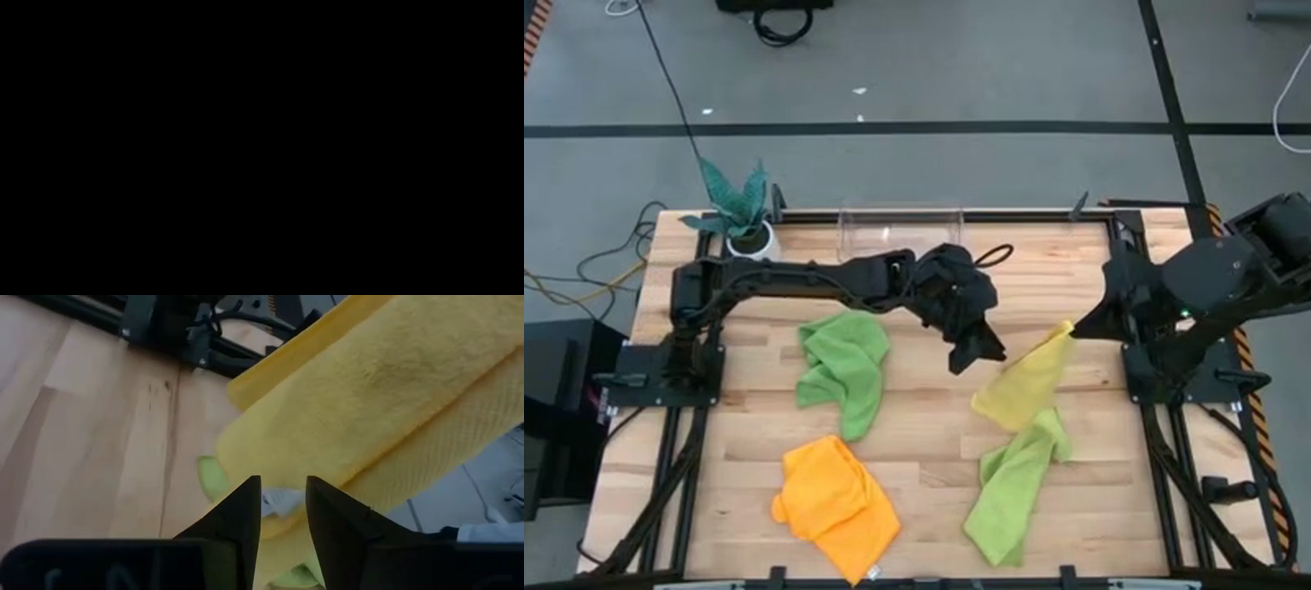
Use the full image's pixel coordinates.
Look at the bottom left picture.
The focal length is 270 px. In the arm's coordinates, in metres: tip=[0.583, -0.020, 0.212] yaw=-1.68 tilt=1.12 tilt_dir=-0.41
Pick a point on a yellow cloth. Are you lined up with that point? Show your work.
Yellow cloth: pixel (385, 402)
Where the gripper would land, going straight down: (160, 587)
Gap right in the picture ~ 0.037 m
Gap up in the picture ~ 0.042 m
Picture right, in the arm's axes = (cos(yaw), sin(yaw)) = (cos(-1.68), sin(-1.68)) = (-0.109, -0.994)
Picture up, in the arm's axes = (-sin(yaw), cos(yaw)) = (0.994, -0.109)
Move = gap right * picture right + gap up * picture up = 0.037 * (-0.109, -0.994) + 0.042 * (0.994, -0.109) = (0.038, -0.041) m
Goal = tip + move = (0.583, -0.020) + (0.038, -0.041) = (0.621, -0.061) m
Distance to move = sqrt(0.038**2 + (-0.041)**2) = 0.056 m
Lined up (within 0.02 m)? 0.056 >= 0.02, so no
